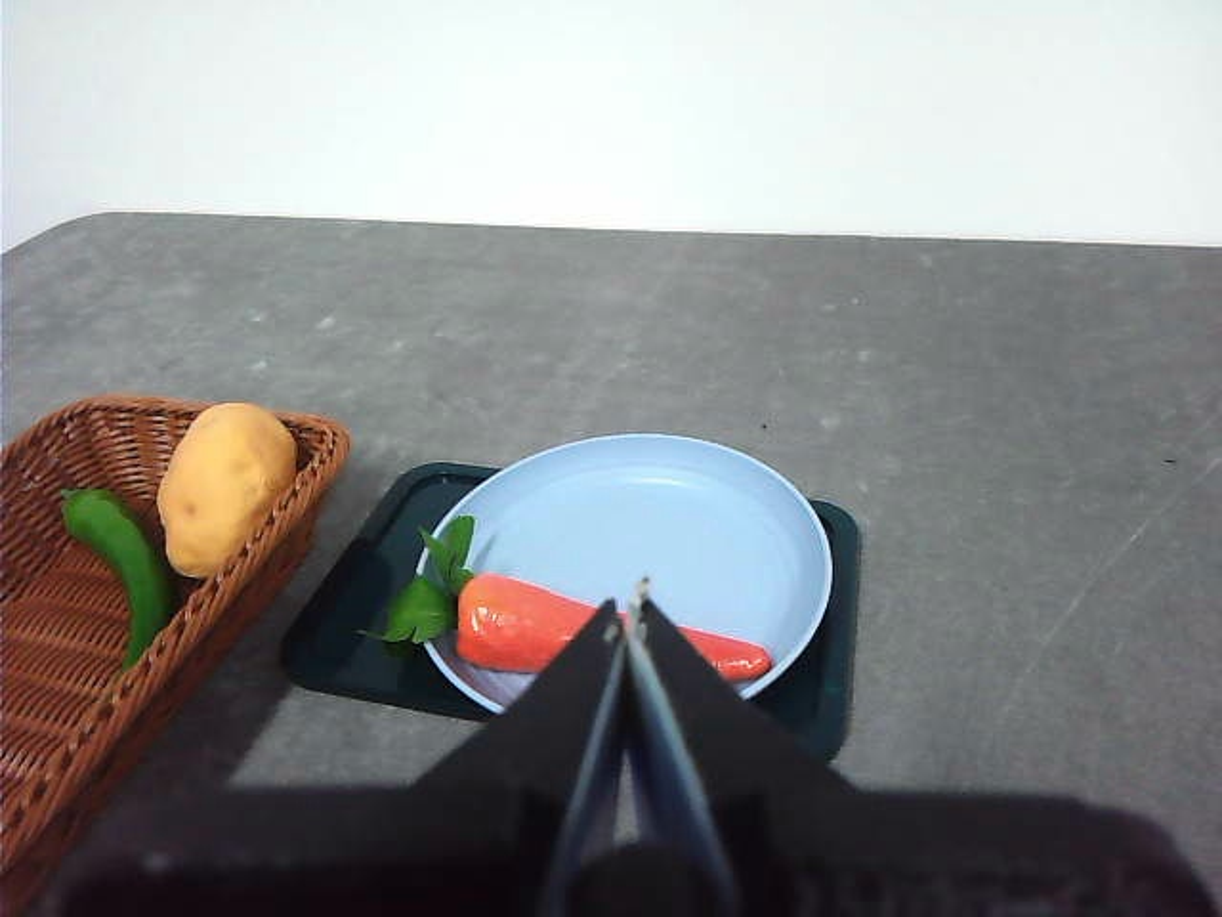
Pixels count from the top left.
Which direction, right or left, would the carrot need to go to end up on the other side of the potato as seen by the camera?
left
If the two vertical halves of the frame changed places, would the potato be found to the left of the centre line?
no
